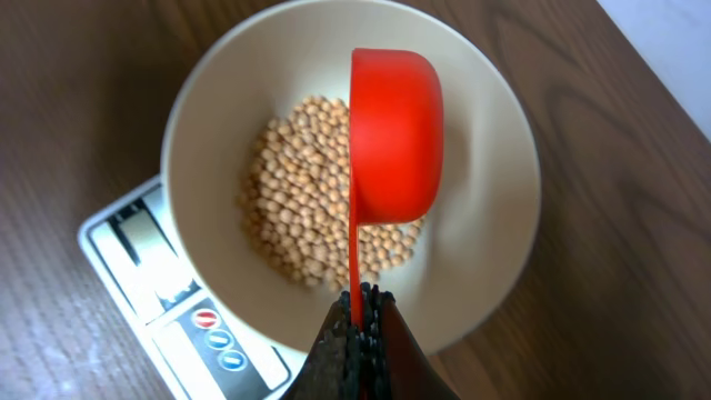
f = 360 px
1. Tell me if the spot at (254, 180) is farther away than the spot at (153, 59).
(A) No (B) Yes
A
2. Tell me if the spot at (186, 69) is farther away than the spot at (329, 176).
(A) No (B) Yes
B
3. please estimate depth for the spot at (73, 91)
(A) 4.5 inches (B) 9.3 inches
B
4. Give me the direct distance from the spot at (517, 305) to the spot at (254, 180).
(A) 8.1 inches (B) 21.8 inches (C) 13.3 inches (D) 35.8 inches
A
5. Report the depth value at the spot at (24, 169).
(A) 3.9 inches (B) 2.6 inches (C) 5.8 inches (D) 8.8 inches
D
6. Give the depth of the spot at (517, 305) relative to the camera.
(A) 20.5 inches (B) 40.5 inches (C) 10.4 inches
C
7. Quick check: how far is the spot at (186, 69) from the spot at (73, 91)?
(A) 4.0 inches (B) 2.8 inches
B
